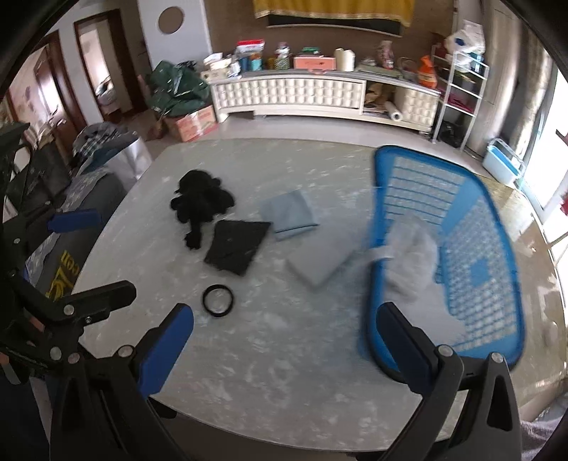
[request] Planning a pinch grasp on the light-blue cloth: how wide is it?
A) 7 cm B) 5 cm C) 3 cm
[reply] A
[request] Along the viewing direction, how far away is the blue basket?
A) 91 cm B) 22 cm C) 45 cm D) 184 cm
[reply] B
